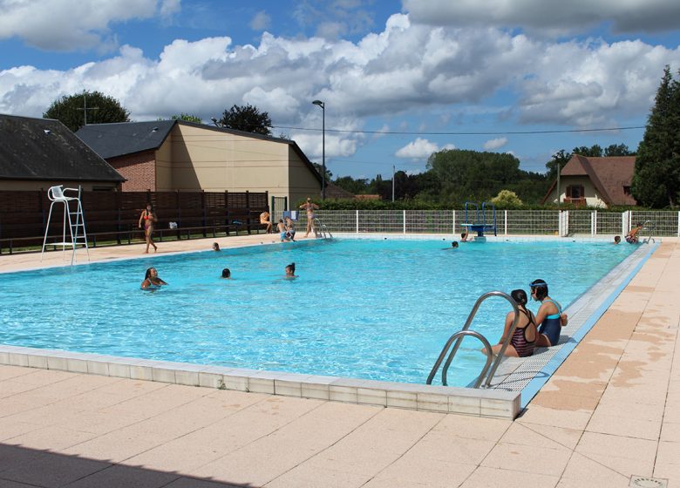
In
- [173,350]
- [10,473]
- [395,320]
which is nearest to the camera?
[10,473]

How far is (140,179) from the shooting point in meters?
42.0

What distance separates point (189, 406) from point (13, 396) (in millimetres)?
1686

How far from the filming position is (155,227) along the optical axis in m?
28.4

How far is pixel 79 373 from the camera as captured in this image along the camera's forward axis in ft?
22.1

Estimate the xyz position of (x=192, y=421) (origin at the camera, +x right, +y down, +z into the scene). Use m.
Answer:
(-1.15, 1.38, 5.21)

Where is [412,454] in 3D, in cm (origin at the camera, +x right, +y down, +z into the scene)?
(49, 141, 450)

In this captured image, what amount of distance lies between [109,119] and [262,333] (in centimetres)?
6469

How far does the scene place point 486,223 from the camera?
32750 millimetres

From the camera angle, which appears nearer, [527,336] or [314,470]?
[314,470]

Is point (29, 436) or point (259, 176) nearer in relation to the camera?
point (29, 436)

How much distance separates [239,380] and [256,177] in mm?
38066

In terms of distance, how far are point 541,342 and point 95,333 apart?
7414 millimetres

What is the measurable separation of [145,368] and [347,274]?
42.6 feet

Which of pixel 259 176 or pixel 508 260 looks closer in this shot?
pixel 508 260

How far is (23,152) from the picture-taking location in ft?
101

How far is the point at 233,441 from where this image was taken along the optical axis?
4.77 meters

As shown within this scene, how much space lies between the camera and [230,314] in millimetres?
13016

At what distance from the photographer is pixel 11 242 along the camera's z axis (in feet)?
70.1

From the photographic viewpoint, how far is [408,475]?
416 cm

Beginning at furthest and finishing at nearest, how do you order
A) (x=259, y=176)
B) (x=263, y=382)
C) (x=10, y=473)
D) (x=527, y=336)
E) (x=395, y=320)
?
(x=259, y=176) > (x=395, y=320) > (x=527, y=336) > (x=263, y=382) > (x=10, y=473)

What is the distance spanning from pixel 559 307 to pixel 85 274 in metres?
13.1

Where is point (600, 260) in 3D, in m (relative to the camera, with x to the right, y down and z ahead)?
(8.53, 0.53, 22.00)
